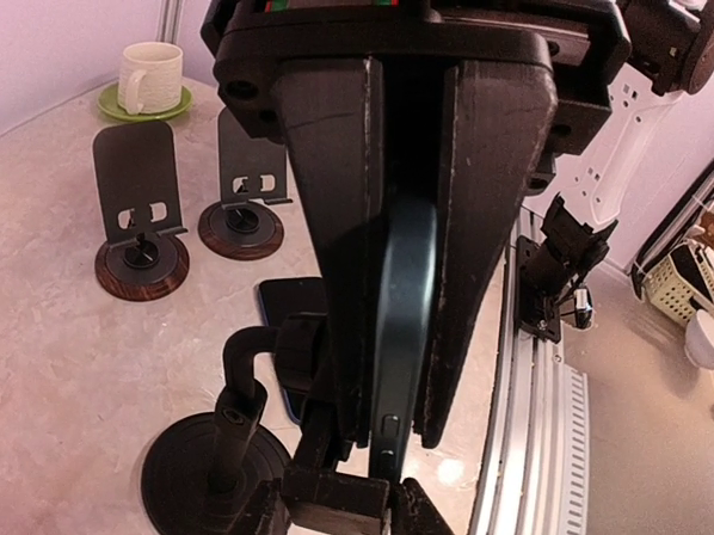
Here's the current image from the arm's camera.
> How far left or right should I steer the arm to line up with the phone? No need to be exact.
Left by 47 millimetres.
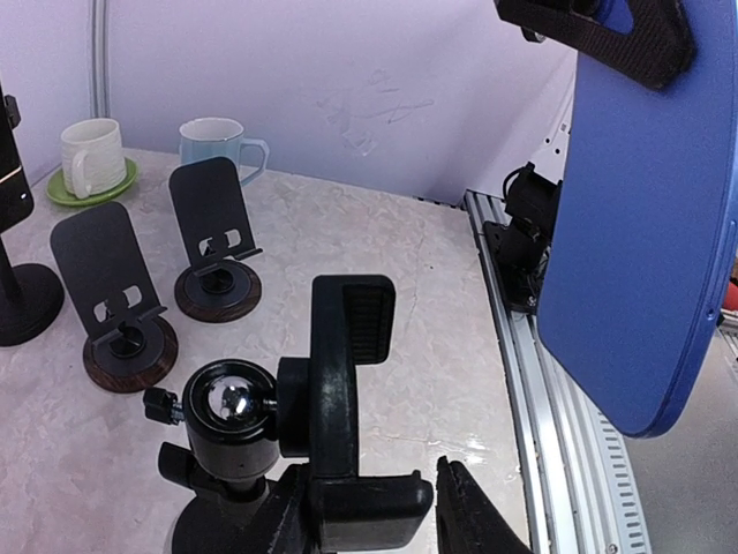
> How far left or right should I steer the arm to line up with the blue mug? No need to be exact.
Left by 168 millimetres.
